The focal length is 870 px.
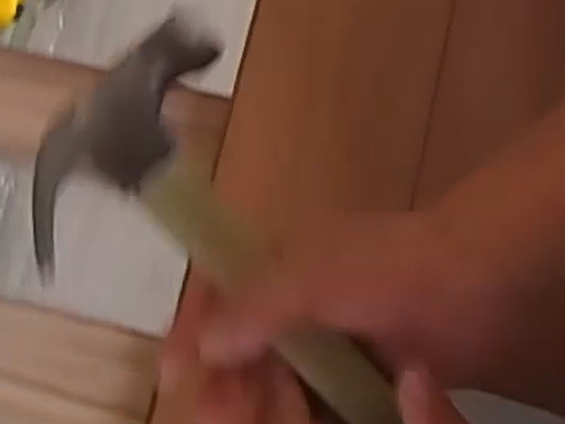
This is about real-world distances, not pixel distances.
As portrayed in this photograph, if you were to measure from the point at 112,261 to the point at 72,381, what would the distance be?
0.087m

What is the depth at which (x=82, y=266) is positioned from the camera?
60.1cm

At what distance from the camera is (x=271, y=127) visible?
67.1 cm

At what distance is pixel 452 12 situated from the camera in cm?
65.7

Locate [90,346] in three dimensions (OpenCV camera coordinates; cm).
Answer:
(-13.3, 9.2, 59.2)

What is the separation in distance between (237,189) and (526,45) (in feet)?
0.786

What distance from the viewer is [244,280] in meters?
0.359

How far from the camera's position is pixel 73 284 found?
600 millimetres

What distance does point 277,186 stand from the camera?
2.195 feet

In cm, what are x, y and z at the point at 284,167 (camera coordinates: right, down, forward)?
(0.1, -3.4, 67.1)

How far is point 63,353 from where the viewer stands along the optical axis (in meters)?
0.591

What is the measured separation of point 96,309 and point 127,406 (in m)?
0.071

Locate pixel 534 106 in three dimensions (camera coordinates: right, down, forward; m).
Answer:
(0.186, -0.078, 0.657)

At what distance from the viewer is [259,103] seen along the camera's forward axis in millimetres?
670

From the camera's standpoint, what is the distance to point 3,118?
2.035ft
